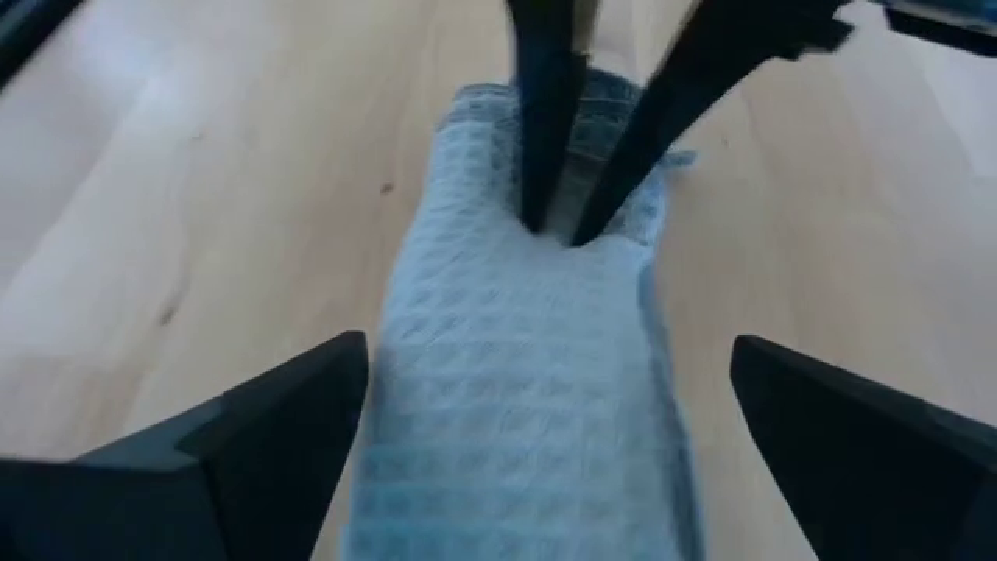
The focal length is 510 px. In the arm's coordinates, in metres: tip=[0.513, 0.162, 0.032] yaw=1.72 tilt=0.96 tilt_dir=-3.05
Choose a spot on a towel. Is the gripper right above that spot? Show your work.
Towel: at (514, 390)
Spot straight below the gripper: (542, 382)
Gap right in the picture ≈ -0.006 m
Gap up in the picture ≈ -0.002 m
Picture right, in the arm's axes = (cos(yaw), sin(yaw)) = (cos(1.72), sin(1.72)) = (-0.149, 0.989)
Picture up, in the arm's axes = (-sin(yaw), cos(yaw)) = (-0.989, -0.149)
Move = gap right · picture right + gap up · picture up = -0.006 · (-0.149, 0.989) + (-0.002) · (-0.989, -0.149) = (0.003, -0.006) m
New position = tip + move = (0.513, 0.162) + (0.003, -0.006) = (0.516, 0.156) m
Distance to move = √(0.003² + (-0.006)²) = 0.007 m
Lined up (within 0.02 m)? 0.007 < 0.02, so yes
